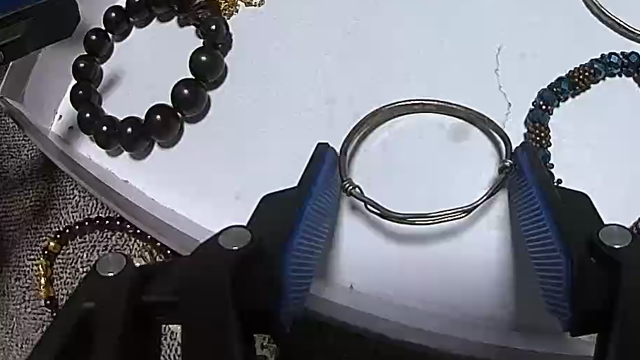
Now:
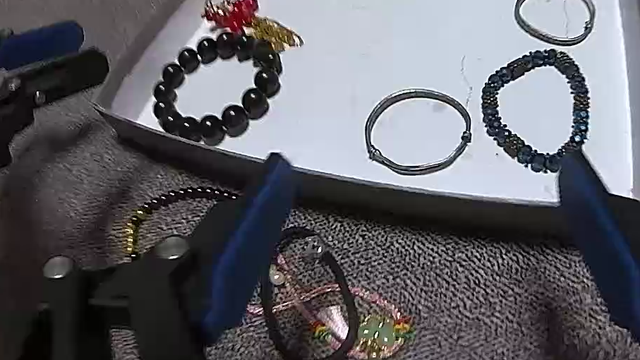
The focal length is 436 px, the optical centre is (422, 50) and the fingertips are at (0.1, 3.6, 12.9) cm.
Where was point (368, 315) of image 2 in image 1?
out of view
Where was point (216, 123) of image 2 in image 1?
[139, 130]
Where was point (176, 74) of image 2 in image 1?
[101, 43]
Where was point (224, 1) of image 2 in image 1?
out of view
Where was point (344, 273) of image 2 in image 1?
out of view
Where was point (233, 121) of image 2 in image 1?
[161, 128]
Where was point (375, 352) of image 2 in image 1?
out of view
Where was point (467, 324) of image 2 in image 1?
out of view
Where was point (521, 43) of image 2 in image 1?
[587, 35]
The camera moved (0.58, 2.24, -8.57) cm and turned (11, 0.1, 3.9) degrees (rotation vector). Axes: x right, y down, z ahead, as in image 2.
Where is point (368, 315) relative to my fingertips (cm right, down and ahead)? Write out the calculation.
Match in image 1: out of view, so can't triangulate
Depth ≈ 14.5 cm
Right of the camera ≈ -2.1 cm
Down from the camera ≈ 10.3 cm
Offset = (right, down, depth) - fingertips = (-2.1, 10.3, 14.5) - (0.1, 3.6, 12.9) = (-2.2, 6.7, 1.6) cm
Between the fingers? no
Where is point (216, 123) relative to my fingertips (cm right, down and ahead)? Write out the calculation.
Match in image 1: (139, 130)
Lens distortion: noticeable, but triangulation still works here
Corrected for the turn = (139, 130) rotated by (-11, -0.1, -3.9) degrees = (130, 242)
Shift in y = 242 - 123 = 119 px
Pixels from centre = 242 - 50 = 192 px
Depth = (focal length · move down - pixels from centre · move ahead) / shift = (436 · 2.24 - 192 · (-8.57)) / 119 = (976.64 - (-1645.44)) / 119 = 2622.08 / 119 = 22.0 cm
Right of the camera ≈ -11.4 cm
Down from the camera ≈ 4.1 cm
Offset = (right, down, depth) - fingertips = (-11.4, 4.1, 22.0) - (0.1, 3.6, 12.9) = (-11.5, 0.5, 9.1) cm
Between the fingers? no
